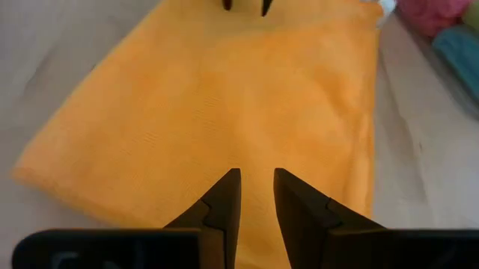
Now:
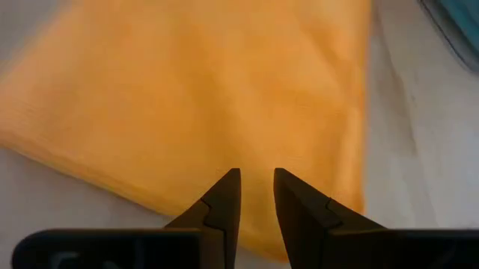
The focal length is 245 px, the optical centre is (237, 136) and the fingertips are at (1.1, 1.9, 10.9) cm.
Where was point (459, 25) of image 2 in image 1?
[461, 73]
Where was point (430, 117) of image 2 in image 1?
[437, 164]
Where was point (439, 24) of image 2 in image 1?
[442, 75]
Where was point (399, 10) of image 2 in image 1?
[405, 63]
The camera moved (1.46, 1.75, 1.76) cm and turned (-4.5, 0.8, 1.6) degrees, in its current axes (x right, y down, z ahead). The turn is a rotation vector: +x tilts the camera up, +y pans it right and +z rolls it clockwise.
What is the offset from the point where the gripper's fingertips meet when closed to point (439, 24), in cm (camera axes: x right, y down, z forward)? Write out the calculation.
Match in image 1: (442, 75)
Lens distortion: small
Without the rotation = (442, 75) rotated by (4.5, -0.8, -1.6) degrees = (439, 49)
Disparity in y = 49 - 24 = 25 px
Pixels from centre = 49 - 136 = -87 px
Depth = (focal length * move down - pixels from centre * move ahead) / disparity = (245 * 1.75 - (-87) * 1.76) / 25 = (428.75 - (-153.12)) / 25 = 581.87 / 25 = 23.3 cm
Right of the camera ~ 19.5 cm
Down from the camera ~ -10.8 cm
Offset = (right, down, depth) - fingertips = (19.5, -10.8, 23.3) - (1.1, 1.9, 10.9) = (18.4, -12.7, 12.4) cm
Between the fingers? no
